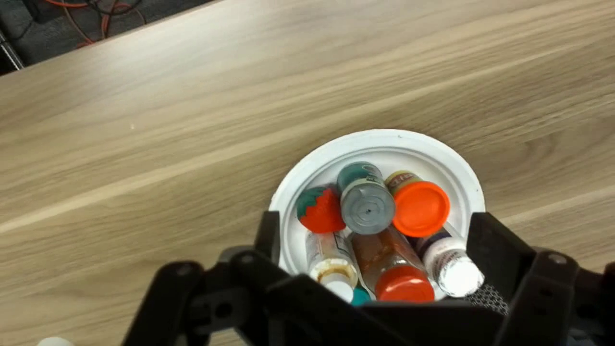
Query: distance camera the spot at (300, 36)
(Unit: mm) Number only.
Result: 304
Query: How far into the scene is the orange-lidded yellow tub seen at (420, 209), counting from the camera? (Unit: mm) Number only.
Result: 302
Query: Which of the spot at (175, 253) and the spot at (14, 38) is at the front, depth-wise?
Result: spot at (175, 253)
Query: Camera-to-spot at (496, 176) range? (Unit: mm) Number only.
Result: 355
